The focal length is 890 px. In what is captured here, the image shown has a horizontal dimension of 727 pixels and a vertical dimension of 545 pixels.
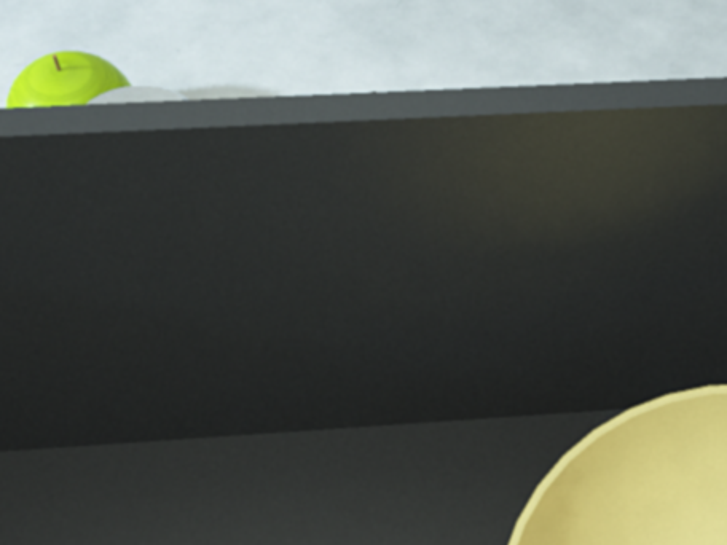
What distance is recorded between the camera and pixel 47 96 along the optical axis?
492 mm

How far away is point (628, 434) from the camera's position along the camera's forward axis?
1.126ft

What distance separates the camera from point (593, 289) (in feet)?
1.192

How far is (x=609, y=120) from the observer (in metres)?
0.283

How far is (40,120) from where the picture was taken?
271mm

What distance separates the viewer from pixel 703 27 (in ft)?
2.102

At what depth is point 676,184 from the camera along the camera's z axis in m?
0.312

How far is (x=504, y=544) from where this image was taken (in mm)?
418

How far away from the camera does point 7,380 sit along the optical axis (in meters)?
0.384
